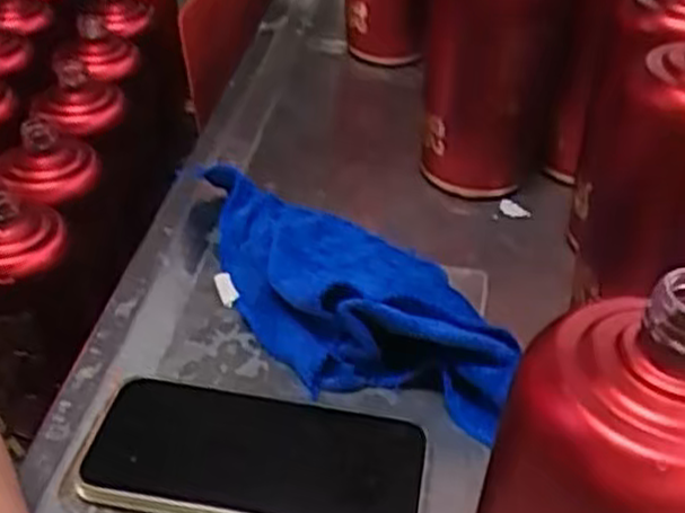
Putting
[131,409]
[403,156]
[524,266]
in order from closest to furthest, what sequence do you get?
[131,409], [524,266], [403,156]

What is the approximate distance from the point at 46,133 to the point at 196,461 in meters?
0.315

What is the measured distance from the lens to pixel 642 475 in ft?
0.723

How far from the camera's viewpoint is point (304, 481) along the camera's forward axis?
382mm

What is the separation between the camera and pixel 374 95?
73.6 cm

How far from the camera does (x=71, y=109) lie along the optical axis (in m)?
0.665

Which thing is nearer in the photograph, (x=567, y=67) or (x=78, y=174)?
(x=567, y=67)

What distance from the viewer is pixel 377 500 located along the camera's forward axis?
0.380m

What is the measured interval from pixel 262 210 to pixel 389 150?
15.8cm

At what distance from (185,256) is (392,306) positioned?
0.154 m

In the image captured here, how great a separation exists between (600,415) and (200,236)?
365mm

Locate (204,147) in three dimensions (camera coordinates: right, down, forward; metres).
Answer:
(-0.099, -0.078, 0.622)

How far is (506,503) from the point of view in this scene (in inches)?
10.86

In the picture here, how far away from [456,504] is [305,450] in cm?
7.4

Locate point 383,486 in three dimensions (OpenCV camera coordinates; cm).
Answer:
(1.8, 10.5, 38.7)

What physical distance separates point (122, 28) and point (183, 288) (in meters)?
0.379

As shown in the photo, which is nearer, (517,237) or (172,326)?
(172,326)

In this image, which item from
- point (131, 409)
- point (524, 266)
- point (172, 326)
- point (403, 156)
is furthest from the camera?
point (403, 156)

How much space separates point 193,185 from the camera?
565 mm

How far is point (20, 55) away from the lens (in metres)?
0.744

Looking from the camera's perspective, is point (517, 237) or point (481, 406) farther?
point (517, 237)

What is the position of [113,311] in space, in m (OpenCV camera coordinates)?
(-0.126, 0.031, 0.474)

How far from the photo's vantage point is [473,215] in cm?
59.6
